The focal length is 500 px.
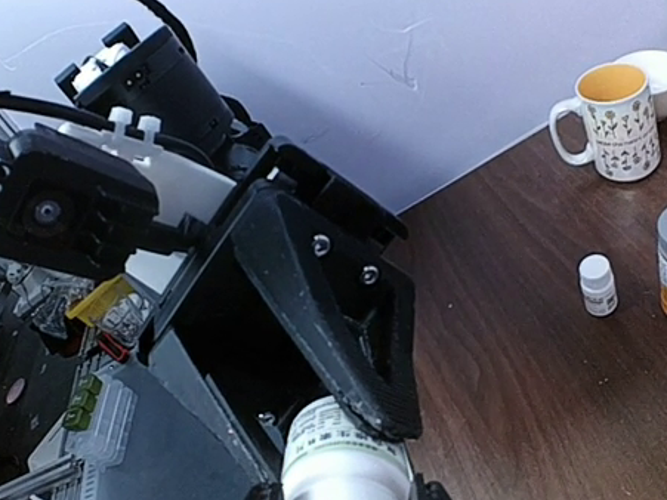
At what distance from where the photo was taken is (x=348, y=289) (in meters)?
0.16

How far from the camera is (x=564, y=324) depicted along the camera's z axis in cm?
45.6

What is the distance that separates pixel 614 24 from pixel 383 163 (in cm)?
45.0

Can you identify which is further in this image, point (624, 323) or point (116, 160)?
point (624, 323)

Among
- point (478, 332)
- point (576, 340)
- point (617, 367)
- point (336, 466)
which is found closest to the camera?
point (336, 466)

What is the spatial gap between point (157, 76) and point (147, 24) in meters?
0.44

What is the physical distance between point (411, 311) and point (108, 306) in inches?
34.76

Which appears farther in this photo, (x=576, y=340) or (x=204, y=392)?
(x=576, y=340)

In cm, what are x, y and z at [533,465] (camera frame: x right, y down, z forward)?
(17.0, 18.5, 37.9)

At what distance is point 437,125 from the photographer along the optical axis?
0.72m

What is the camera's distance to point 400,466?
10.0 cm

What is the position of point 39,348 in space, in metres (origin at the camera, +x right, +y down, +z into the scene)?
(-2.007, 0.682, 2.985)

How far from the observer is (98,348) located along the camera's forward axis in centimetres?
89.0

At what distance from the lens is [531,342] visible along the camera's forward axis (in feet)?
1.52

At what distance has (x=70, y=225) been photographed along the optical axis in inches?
5.00

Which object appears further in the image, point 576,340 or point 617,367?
point 576,340

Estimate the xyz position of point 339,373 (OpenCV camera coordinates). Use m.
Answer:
(0.001, 0.029, 0.114)

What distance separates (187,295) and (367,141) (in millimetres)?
591

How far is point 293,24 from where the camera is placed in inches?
23.72

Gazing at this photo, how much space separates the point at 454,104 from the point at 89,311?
767mm

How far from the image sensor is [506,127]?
737 mm

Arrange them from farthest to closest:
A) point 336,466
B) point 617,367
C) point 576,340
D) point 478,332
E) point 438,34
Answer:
1. point 438,34
2. point 478,332
3. point 576,340
4. point 617,367
5. point 336,466

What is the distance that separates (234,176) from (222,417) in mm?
120
